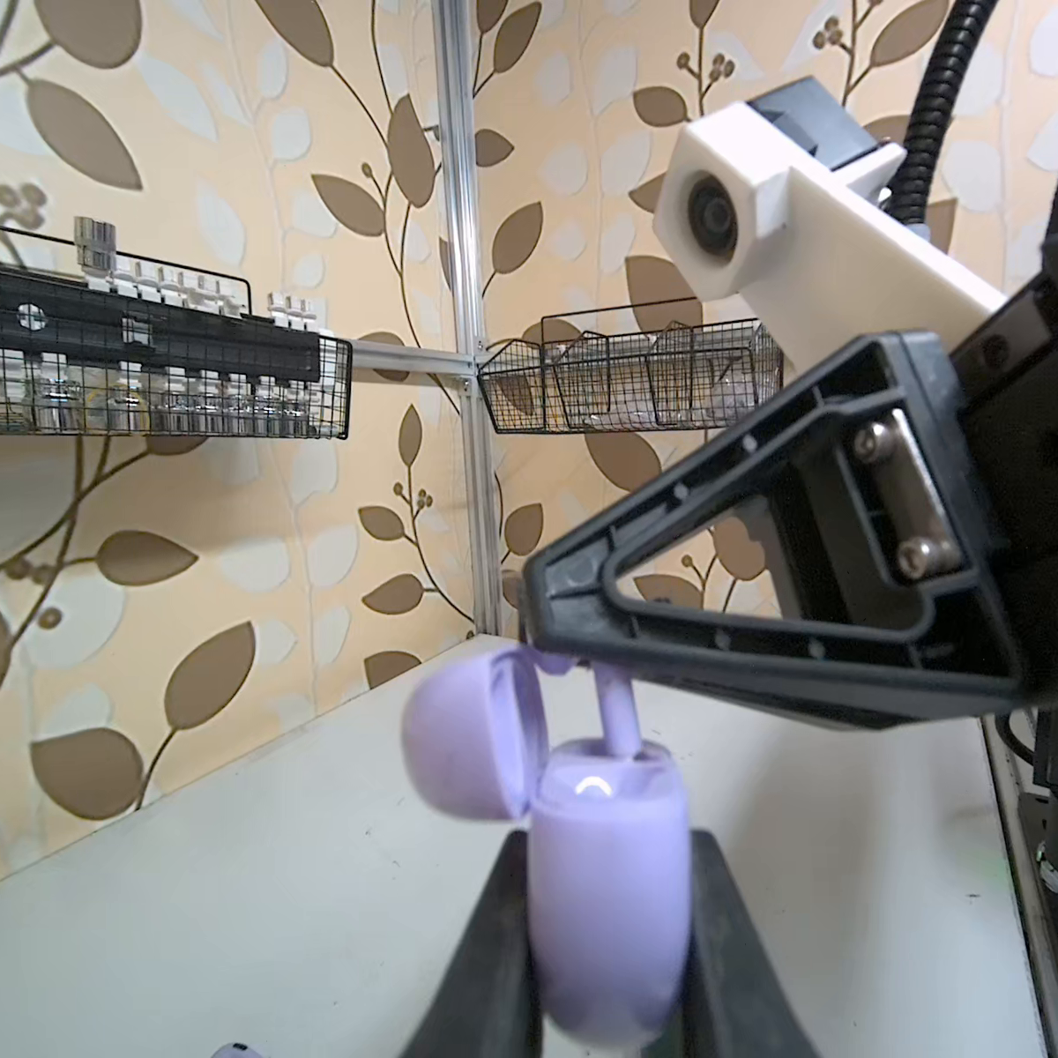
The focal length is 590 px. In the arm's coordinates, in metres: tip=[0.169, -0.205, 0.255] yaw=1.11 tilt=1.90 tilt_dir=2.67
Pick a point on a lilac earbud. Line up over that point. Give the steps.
Lilac earbud: at (618, 719)
Where the gripper would land: (606, 870)
Gap right in the image ≈ 0.003 m
Gap up in the image ≈ -0.003 m
Image right, in the arm's axes = (cos(yaw), sin(yaw)) = (cos(1.11), sin(1.11)) = (0.445, 0.896)
Image up, in the arm's axes = (-sin(yaw), cos(yaw)) = (-0.896, 0.445)
Move = gap right × image right + gap up × image up = 0.003 × (0.445, 0.896) + (-0.003) × (-0.896, 0.445) = (0.004, 0.001) m
New position = tip + move = (0.169, -0.205) + (0.004, 0.001) = (0.173, -0.204) m
Length of the move = √(0.004² + 0.001²) = 0.004 m
Already lined up (within 0.02 m)? 0.004 < 0.02, so yes
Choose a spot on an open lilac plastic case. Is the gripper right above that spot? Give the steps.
Open lilac plastic case: at (607, 924)
Where the gripper would land: (606, 870)
Gap right in the image ≈ 0.000 m
Gap up in the image ≈ -0.028 m
Image right, in the arm's axes = (cos(yaw), sin(yaw)) = (cos(1.11), sin(1.11)) = (0.445, 0.896)
Image up, in the arm's axes = (-sin(yaw), cos(yaw)) = (-0.896, 0.445)
Move = gap right × image right + gap up × image up = 0.000 × (0.445, 0.896) + (-0.028) × (-0.896, 0.445) = (0.025, -0.012) m
New position = tip + move = (0.169, -0.205) + (0.025, -0.012) = (0.194, -0.217) m
Length of the move = √(0.025² + (-0.012)²) = 0.028 m
Lined up (within 0.02 m)? 0.028 ≥ 0.02, so no
